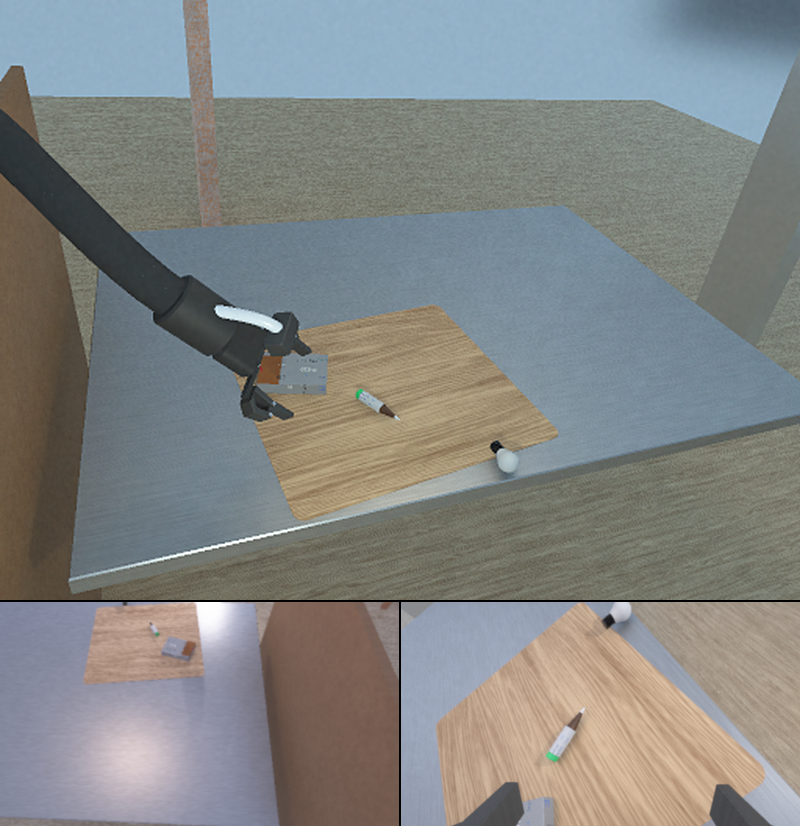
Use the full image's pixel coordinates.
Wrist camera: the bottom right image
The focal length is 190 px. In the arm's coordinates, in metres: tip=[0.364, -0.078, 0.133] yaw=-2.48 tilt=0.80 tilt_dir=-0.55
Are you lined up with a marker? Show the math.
Marker: at (564, 738)
Spot straight below the gripper: (657, 806)
Offset right in the image ≈ -0.119 m
Offset up in the image ≈ 0.088 m
Image right, in the arm's axes = (cos(yaw), sin(yaw)) = (cos(-2.48), sin(-2.48)) = (-0.789, -0.614)
Image up, in the arm's axes = (-sin(yaw), cos(yaw)) = (0.614, -0.789)
Move = offset right · image right + offset up · image up = -0.119 · (-0.789, -0.614) + 0.088 · (0.614, -0.789) = (0.148, 0.004) m
New position = tip + move = (0.364, -0.078) + (0.148, 0.004) = (0.512, -0.074) m
Distance to move = √(0.148² + 0.004²) = 0.148 m
Lined up (within 0.02 m)? 0.148 ≥ 0.02, so no
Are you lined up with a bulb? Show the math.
Bulb: at (618, 613)
Spot straight below the gripper: (657, 806)
Offset right in the image ≈ -0.040 m
Offset up in the image ≈ 0.285 m
Image right, in the arm's axes = (cos(yaw), sin(yaw)) = (cos(-2.48), sin(-2.48)) = (-0.789, -0.614)
Image up, in the arm's axes = (-sin(yaw), cos(yaw)) = (0.614, -0.789)
Move = offset right · image right + offset up · image up = -0.040 · (-0.789, -0.614) + 0.285 · (0.614, -0.789) = (0.207, -0.200) m
New position = tip + move = (0.364, -0.078) + (0.207, -0.200) = (0.571, -0.278) m
Distance to move = √(0.207² + (-0.200)²) = 0.288 m
Lined up (within 0.02 m)? 0.288 ≥ 0.02, so no
